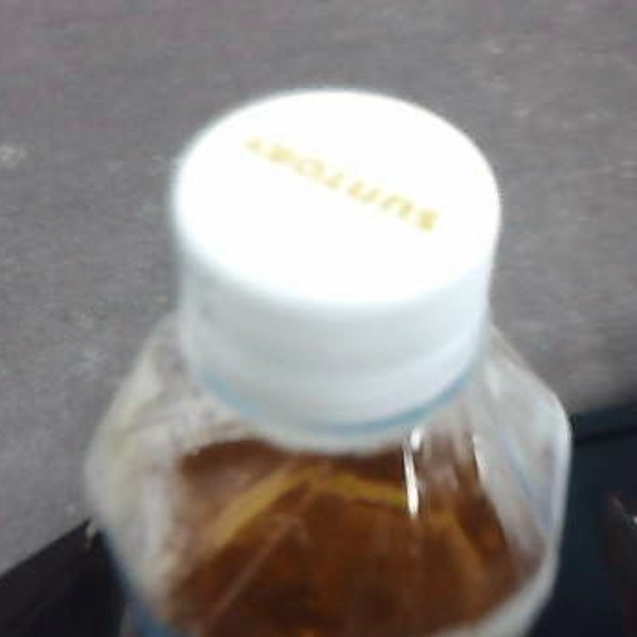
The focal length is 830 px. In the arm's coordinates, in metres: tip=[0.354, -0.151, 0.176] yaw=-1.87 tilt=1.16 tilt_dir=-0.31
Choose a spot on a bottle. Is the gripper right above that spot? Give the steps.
Bottle: at (327, 469)
Spot straight below the gripper: (378, 525)
Error right in the image ≈ -0.006 m
Error up in the image ≈ -0.011 m (as if seen from straight overhead; perspective puts the point's pixel above the landing spot)
Image right, in the arm's axes = (cos(yaw), sin(yaw)) = (cos(-1.87), sin(-1.87)) = (-0.295, -0.956)
Image up, in the arm's axes = (-sin(yaw), cos(yaw)) = (0.956, -0.295)
Move = error right * image right + error up * image up = -0.006 * (-0.295, -0.956) + (-0.011) * (0.956, -0.295) = (-0.009, 0.009) m
New position = tip + move = (0.354, -0.151) + (-0.009, 0.009) = (0.345, -0.142) m
Length of the move = sqrt((-0.009)^2 + 0.009^2) = 0.013 m
Lined up (within 0.02 m)? 0.013 < 0.02, so yes
